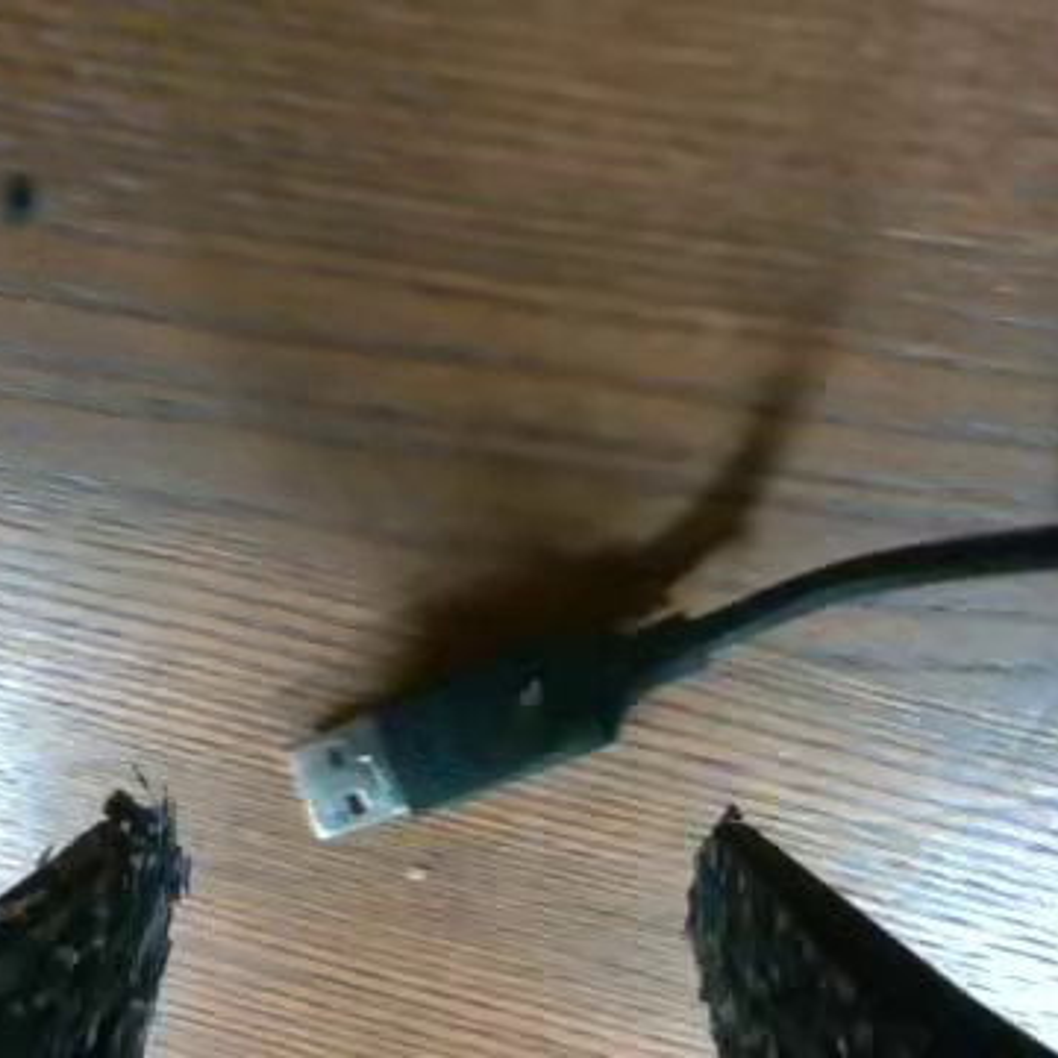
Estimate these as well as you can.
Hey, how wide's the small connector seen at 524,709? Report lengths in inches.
0.5 in or so.
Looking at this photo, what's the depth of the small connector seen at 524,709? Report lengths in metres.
0.106 m, roughly.
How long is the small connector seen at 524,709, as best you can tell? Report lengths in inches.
1.8 in or so.
